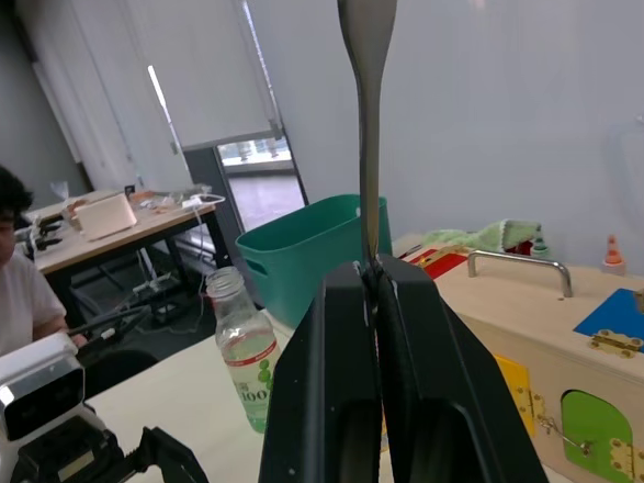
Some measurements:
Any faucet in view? no
